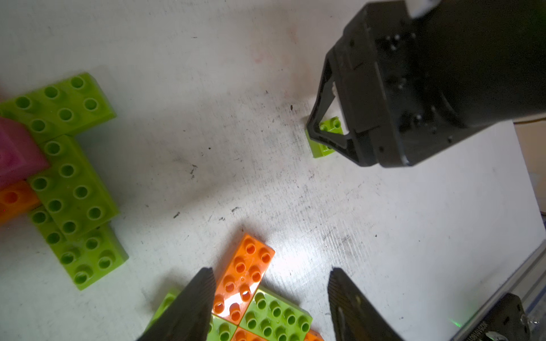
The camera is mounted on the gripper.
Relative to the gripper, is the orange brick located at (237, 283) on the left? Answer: Yep.
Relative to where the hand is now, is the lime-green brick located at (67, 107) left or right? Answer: Left.
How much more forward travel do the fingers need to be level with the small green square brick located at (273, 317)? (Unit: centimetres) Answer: 3.2 centimetres.
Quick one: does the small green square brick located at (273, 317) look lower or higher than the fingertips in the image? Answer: Lower.
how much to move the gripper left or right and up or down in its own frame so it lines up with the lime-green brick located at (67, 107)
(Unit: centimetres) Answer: Left: 14.2 centimetres, up: 6.5 centimetres.
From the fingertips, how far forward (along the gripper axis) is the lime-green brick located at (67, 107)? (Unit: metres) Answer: 0.074 metres.
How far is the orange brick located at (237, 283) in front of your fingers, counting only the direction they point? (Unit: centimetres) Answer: 4.2 centimetres.
